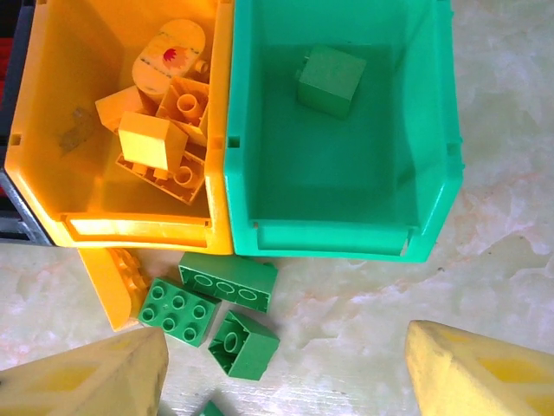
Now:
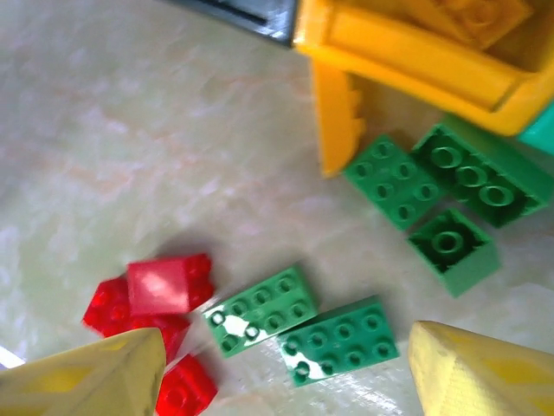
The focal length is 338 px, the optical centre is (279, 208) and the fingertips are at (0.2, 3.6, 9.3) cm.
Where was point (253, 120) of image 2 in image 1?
[65, 298]
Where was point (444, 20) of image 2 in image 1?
[161, 188]
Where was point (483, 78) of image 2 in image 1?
[186, 230]
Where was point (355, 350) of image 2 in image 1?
out of view
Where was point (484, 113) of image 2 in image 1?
[203, 248]
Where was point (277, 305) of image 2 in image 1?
out of view
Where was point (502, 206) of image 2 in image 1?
[255, 299]
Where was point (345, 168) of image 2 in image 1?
[138, 316]
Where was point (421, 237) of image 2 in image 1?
[215, 344]
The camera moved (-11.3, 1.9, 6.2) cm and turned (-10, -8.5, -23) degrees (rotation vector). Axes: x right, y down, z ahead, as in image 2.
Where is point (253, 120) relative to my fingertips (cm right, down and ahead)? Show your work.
Same point in image 1: (65, 298)
Lens distortion: small
Without the rotation = (65, 298) rotated by (10, 8.5, 23) degrees = (125, 161)
Shift in x = 125 - 253 = -128 px
Pixels from centre = 125 - 279 = -154 px
Depth = (focal length · move right - pixels from centre · move ahead) / shift = (338 · (-11.3) - (-154) · 6.2) / (-128) = (-3819.4 - (-954.8)) / (-128) = -2864.6 / (-128) = 22.4 cm
Right of the camera = (x - centre x) · depth / focal length = (253 - 279) · 22.4 / 338 = -1.7 cm
Down from the camera = (y - centre y) · depth / focal length = (120 - 208) · 22.4 / 338 = -5.8 cm
Offset = (right, down, depth) - fingertips = (-1.7, -5.8, 22.4) - (0.2, 3.6, 9.3) = (-1.9, -9.4, 13.1) cm
Would the fingertips close on that exact spot? no
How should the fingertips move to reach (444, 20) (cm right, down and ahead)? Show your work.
Same point in image 1: (161, 188)
Lens distortion: small
Without the rotation = (161, 188) rotated by (10, 8.5, 23) degrees = (239, 96)
Shift in x = 239 - 444 = -205 px
Pixels from centre = 239 - 279 = -40 px
Depth = (focal length · move right - pixels from centre · move ahead) / shift = (338 · (-11.3) - (-40) · 6.2) / (-205) = (-3819.4 - (-248)) / (-205) = -3571.4 / (-205) = 17.4 cm
Right of the camera ≈ 8.6 cm
Down from the camera ≈ -9.8 cm
Offset = (right, down, depth) - fingertips = (8.6, -9.8, 17.4) - (0.2, 3.6, 9.3) = (8.4, -13.4, 8.1) cm
Would the fingertips close on that exact spot? no
